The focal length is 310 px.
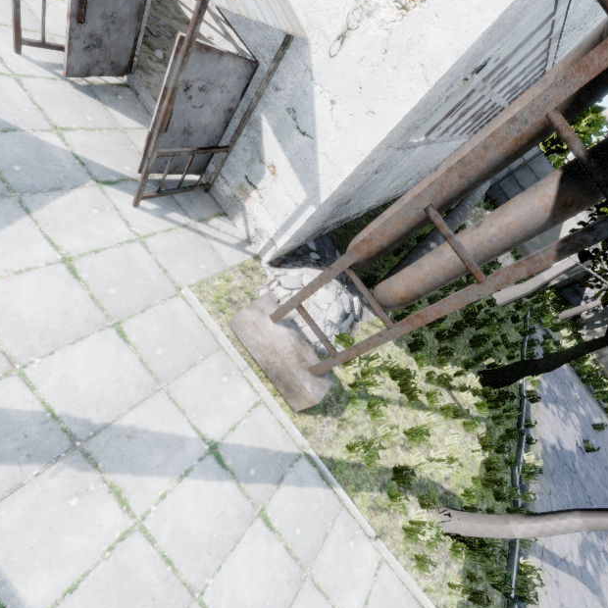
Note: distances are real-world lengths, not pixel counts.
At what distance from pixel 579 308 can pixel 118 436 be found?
2317 cm

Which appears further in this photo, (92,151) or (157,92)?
(157,92)

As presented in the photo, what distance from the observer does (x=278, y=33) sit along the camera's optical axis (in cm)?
415

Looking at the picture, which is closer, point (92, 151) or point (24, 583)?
point (24, 583)

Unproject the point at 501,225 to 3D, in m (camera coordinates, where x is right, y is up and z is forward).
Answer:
(2.55, 1.02, 4.03)

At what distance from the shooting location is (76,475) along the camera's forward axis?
123 inches

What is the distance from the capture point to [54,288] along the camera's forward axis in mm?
3755

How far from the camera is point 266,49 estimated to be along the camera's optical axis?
14.2 feet

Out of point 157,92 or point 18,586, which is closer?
point 18,586

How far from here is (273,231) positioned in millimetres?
5579

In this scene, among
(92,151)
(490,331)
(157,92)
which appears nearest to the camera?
(92,151)

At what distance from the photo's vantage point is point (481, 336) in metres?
9.99

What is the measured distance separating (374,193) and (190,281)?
4.75m

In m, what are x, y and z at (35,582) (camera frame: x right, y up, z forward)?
(-2.28, -2.37, 2.68)

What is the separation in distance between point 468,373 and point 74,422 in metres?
8.32

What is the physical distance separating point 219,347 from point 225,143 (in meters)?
3.43

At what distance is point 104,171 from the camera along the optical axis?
4.87 metres

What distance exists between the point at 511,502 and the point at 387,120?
8.64m

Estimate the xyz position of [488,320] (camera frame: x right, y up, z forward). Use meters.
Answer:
(6.09, -0.53, 10.25)

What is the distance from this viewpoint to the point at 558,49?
6.86 m

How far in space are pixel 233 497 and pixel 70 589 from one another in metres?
1.63

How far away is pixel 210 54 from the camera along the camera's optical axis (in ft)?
13.1

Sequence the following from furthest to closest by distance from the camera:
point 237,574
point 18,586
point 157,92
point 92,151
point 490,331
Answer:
1. point 490,331
2. point 157,92
3. point 92,151
4. point 237,574
5. point 18,586
